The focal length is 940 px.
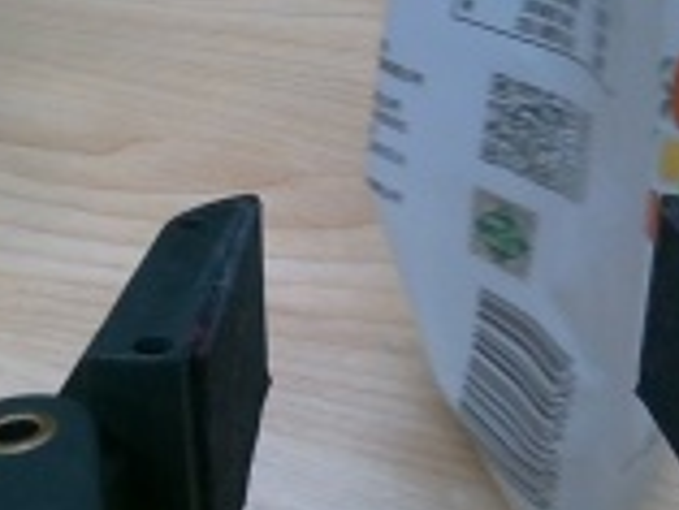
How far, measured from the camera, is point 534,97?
13.6cm

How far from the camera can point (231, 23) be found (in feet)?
1.073

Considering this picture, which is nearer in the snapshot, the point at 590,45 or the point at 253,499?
the point at 590,45

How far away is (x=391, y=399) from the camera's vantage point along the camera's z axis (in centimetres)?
19.9

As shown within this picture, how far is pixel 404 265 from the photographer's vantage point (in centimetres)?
17.1

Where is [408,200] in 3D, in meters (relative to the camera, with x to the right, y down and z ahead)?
(0.012, -0.010, 0.165)

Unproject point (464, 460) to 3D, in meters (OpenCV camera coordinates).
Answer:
(0.025, 0.041, 0.186)

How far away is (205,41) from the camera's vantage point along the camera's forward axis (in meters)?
0.319

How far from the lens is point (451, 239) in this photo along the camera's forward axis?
159 millimetres

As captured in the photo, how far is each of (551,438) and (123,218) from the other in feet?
0.468

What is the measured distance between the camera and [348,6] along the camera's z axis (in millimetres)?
333

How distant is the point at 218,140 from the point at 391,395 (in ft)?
0.357

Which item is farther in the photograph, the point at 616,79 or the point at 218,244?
the point at 616,79

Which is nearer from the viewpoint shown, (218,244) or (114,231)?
(218,244)

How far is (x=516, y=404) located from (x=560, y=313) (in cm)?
2.1

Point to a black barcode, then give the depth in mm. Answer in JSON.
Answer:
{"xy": [525, 412], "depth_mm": 152}

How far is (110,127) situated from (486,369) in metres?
0.165

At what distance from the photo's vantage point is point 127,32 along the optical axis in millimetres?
328
